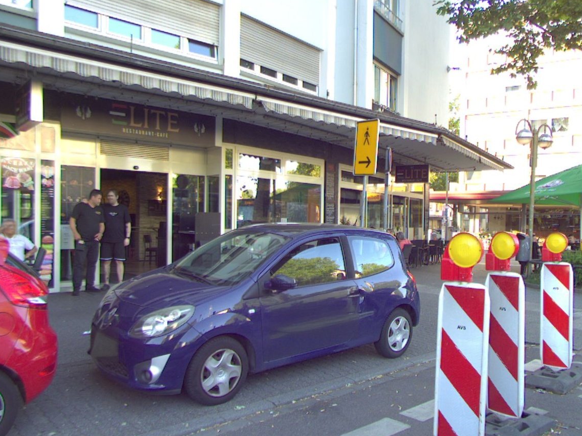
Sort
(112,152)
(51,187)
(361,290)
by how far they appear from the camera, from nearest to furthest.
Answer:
(361,290) < (51,187) < (112,152)

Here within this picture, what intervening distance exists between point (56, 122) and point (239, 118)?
3.59m

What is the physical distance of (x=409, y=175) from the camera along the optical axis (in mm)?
17148

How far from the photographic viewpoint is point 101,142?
401 inches

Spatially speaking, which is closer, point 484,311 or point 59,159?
point 484,311

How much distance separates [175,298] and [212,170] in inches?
287

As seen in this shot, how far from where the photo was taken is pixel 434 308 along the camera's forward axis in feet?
28.3

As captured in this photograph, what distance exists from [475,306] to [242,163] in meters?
5.97

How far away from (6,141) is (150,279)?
17.3ft

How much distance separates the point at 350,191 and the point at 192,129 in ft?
21.3

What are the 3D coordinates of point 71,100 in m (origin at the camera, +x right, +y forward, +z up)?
(-3.79, 9.16, 1.96)

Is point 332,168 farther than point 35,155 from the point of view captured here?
Yes

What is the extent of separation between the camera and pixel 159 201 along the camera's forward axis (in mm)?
29713

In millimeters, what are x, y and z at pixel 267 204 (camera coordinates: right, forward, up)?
(-875, 20182, 502)

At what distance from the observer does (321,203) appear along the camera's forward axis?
13388mm

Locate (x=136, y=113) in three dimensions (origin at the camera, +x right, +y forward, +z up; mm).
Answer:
(-2895, 9857, 1891)

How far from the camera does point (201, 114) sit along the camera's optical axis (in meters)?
10.7

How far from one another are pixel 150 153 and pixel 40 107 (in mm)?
2369

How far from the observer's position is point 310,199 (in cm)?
1378

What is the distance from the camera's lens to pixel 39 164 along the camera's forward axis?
8.88m

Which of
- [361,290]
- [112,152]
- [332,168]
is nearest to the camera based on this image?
[361,290]

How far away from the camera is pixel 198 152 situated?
11455 millimetres

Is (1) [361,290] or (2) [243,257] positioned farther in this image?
(1) [361,290]
